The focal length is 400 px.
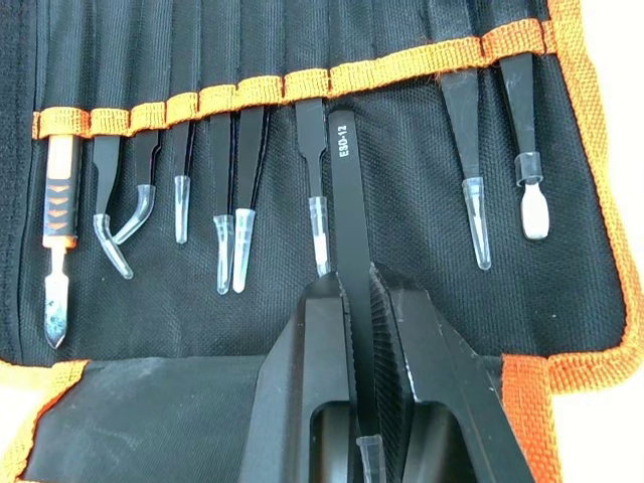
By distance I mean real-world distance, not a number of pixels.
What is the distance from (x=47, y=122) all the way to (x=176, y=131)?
51 millimetres

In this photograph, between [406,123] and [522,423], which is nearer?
[522,423]

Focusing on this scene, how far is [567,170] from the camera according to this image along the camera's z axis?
10.6 cm

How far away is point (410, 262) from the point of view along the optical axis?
113mm

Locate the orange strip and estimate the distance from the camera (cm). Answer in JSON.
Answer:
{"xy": [272, 86], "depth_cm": 13.2}

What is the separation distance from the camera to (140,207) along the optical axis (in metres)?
0.141

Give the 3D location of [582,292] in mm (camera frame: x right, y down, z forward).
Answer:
(66, 13, 100)

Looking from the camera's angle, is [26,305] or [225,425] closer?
[225,425]

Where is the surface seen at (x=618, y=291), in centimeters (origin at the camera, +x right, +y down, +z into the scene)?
(7.4, 1.3, 9.8)

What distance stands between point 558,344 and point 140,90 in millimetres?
162

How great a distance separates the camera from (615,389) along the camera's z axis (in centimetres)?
9.2

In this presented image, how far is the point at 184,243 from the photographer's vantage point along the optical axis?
0.136m

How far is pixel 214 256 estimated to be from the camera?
0.432 feet

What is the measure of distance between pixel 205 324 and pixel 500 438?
97 mm

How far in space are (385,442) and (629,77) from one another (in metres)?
0.111

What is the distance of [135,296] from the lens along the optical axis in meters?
0.137

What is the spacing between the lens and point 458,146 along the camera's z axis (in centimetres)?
11.4
